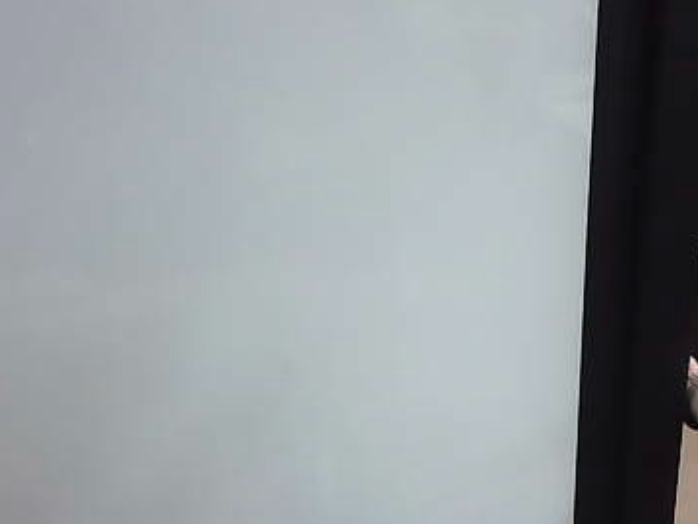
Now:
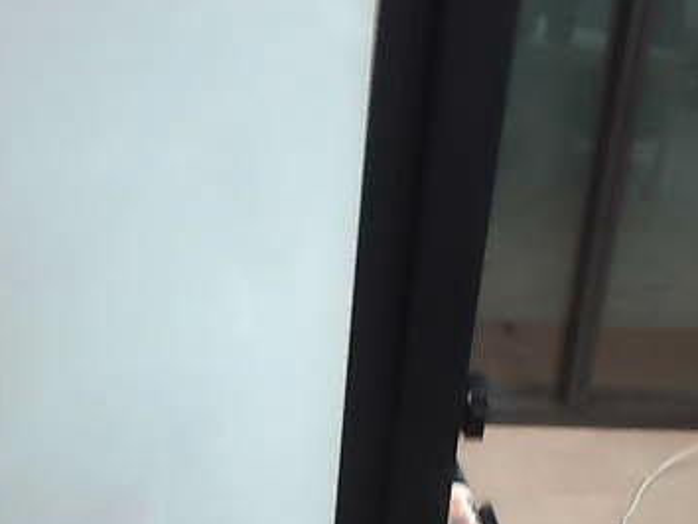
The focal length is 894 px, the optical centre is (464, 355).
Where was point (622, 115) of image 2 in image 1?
out of view
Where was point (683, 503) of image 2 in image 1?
out of view
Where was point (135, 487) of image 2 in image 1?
[405, 370]
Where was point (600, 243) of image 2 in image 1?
out of view
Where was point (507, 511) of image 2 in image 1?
hidden
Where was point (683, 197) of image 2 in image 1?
out of view
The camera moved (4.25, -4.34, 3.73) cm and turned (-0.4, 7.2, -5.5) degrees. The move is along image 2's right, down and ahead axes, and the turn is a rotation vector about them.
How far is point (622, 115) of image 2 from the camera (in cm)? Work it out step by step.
In image 1: out of view, so can't triangulate
Depth: about 188.2 cm
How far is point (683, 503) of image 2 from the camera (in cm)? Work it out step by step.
In image 1: out of view, so can't triangulate
Depth: about 198.4 cm
